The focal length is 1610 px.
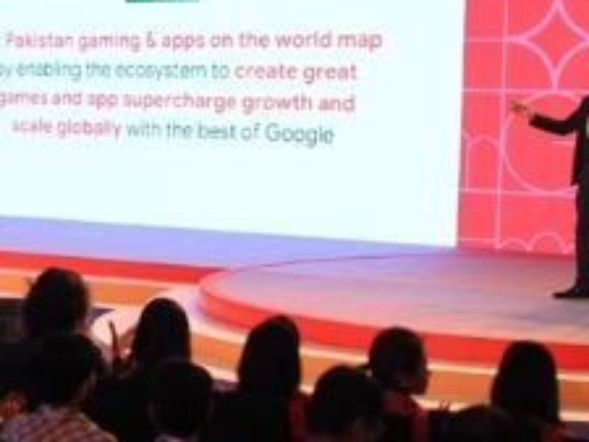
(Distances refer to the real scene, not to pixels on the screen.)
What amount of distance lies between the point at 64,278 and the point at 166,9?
7.53 meters

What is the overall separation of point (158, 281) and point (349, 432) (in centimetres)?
644

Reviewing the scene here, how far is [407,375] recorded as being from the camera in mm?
4470

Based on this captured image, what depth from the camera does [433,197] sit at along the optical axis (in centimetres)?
1122

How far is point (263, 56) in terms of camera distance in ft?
38.8

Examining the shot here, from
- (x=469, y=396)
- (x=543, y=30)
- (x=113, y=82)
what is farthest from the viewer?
(x=113, y=82)

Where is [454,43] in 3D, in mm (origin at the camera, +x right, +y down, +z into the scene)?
(1097, -1222, 11083)

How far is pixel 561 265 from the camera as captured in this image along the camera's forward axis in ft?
33.6

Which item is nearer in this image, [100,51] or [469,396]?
[469,396]

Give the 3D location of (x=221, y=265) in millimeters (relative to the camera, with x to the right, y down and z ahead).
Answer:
(-458, 278, 10010)

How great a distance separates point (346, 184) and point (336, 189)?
0.09m

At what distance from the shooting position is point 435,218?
11222 mm

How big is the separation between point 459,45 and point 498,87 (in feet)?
1.34

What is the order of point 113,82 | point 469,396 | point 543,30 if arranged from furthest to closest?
point 113,82, point 543,30, point 469,396

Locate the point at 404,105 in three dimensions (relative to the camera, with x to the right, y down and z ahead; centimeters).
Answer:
(77, -80, 1127)

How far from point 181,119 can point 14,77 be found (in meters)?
1.79

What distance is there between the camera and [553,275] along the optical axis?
31.6 ft

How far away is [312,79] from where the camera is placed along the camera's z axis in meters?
11.6

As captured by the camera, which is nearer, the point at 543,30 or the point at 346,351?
the point at 346,351

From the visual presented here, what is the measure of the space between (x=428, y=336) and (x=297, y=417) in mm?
2704

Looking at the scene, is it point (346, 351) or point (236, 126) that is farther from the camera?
point (236, 126)

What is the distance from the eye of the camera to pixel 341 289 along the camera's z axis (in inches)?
340

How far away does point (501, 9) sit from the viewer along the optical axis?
10904mm
